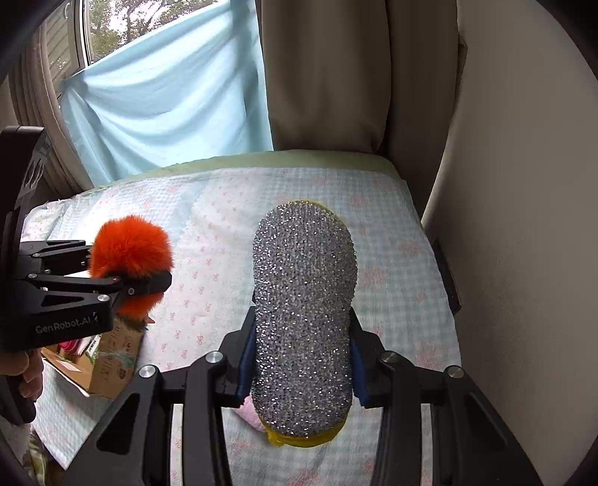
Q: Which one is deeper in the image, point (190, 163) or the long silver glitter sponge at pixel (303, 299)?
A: point (190, 163)
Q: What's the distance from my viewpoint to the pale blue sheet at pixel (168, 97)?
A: 683 mm
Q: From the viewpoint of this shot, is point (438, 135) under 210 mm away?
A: no
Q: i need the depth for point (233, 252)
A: 433 mm
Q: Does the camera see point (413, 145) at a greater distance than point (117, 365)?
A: yes
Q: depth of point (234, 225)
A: 477 mm
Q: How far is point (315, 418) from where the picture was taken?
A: 70 mm
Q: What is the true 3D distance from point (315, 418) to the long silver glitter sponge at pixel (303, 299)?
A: 49 mm
